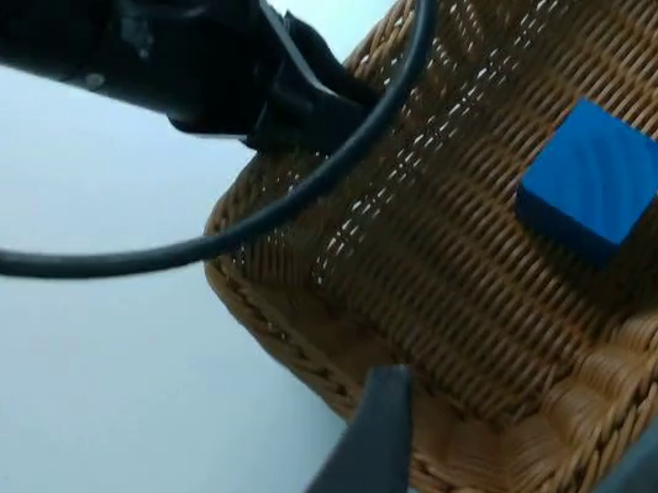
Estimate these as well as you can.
Suppose a toy car drives from the basket near (638, 5) straight to the photo's right side. Does it have to cross the middle of the photo?
no
To tow the basket near (638, 5) further from the centre of the photo, which side of it should the rope be tied to, left or right?
right
To centre the blue cube near (589, 184) by trimming the frame, which side should I trim, left or right?
left
